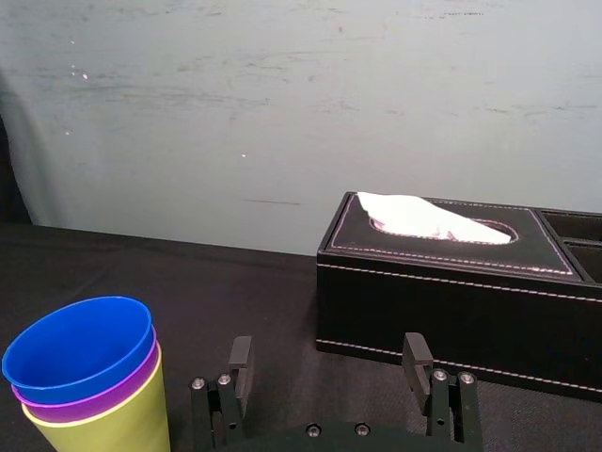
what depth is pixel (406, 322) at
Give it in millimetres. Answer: 273
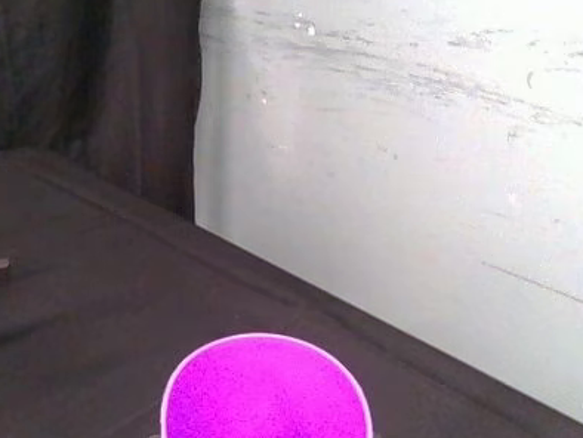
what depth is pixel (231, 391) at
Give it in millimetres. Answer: 178
